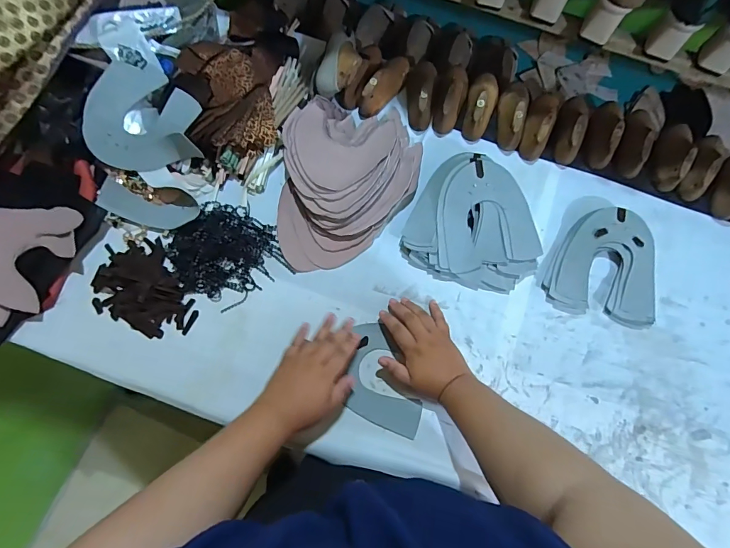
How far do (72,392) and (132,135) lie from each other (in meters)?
0.753

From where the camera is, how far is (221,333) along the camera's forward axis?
612 millimetres

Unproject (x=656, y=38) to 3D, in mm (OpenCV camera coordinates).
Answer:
(443, -357, 599)

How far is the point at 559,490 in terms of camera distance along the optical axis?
13.41 inches

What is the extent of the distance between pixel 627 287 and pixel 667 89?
57.3cm

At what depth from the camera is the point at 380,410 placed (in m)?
0.573

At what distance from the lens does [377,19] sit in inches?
32.63

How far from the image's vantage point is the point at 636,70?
0.906 m

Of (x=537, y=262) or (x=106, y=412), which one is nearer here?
(x=537, y=262)

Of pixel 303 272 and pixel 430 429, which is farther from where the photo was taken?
pixel 303 272

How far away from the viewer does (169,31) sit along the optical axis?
0.682 meters

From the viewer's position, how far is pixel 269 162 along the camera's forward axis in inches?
26.45

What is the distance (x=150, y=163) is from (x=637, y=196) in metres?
0.811

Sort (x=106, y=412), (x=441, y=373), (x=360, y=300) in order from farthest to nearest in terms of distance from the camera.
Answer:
1. (x=106, y=412)
2. (x=360, y=300)
3. (x=441, y=373)

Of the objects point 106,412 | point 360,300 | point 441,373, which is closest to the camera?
point 441,373

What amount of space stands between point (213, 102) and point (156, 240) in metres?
0.243

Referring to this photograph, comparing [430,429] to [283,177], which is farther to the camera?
[283,177]

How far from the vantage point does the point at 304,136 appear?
64.4cm

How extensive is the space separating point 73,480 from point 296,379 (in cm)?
123.8

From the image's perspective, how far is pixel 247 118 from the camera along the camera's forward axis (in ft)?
2.091

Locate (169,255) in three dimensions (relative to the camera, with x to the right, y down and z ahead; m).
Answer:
(-0.310, -0.029, 0.627)

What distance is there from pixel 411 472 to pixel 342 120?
0.577 m

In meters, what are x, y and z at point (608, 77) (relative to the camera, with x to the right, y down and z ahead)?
(0.554, -0.448, 0.896)
